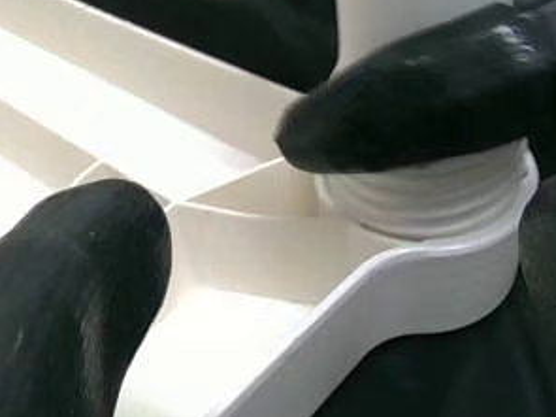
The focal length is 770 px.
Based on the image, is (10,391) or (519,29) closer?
(10,391)

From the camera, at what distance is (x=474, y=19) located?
133mm

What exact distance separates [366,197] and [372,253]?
14 mm

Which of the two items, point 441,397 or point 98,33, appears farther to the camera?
point 98,33

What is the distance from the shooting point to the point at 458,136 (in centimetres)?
13.5

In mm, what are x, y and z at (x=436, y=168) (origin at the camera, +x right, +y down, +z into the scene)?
(32, -8, 153)

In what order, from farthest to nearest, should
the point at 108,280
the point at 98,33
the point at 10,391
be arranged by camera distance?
the point at 98,33 → the point at 108,280 → the point at 10,391

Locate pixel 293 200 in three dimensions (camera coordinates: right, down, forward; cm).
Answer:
(0.4, -0.2, 18.1)

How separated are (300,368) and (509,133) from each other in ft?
0.196

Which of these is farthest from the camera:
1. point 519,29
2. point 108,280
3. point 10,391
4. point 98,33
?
point 98,33

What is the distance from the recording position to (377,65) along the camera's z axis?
5.34 inches

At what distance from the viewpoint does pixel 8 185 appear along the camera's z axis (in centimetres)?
22.6

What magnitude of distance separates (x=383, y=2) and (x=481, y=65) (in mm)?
24

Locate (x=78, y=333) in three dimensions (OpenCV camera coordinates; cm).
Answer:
(-1.8, 1.1, 7.0)

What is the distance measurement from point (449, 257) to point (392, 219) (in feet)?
0.047

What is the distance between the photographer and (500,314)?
17.7cm

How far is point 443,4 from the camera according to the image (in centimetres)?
13.9

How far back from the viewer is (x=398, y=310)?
170 mm

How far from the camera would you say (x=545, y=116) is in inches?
5.29

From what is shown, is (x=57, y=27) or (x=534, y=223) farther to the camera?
(x=57, y=27)

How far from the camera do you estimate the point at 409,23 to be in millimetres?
141

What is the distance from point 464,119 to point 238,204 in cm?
6.5
